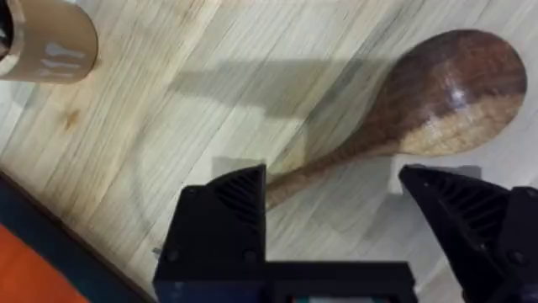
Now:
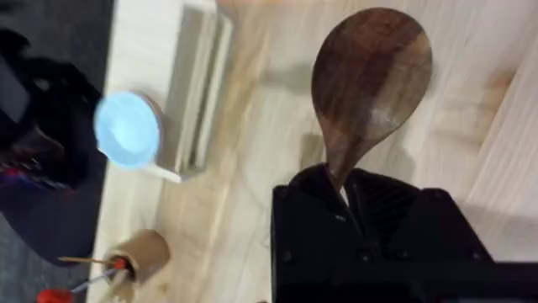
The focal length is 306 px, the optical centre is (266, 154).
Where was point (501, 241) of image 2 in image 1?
out of view
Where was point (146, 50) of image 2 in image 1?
out of view
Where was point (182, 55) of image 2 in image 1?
out of view
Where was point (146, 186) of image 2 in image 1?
out of view
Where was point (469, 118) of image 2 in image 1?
out of view
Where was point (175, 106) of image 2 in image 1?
out of view
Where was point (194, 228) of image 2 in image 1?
[160, 22]
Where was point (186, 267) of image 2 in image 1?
[124, 92]
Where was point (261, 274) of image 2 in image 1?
[258, 130]
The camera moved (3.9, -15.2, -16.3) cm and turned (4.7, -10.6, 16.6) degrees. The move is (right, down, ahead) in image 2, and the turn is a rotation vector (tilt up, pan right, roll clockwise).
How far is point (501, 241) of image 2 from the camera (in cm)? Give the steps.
In image 1: out of view, so can't triangulate
Estimated depth ≈ 29.6 cm
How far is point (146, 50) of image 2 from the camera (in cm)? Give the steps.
In image 1: out of view, so can't triangulate
Estimated depth ≈ 31.9 cm
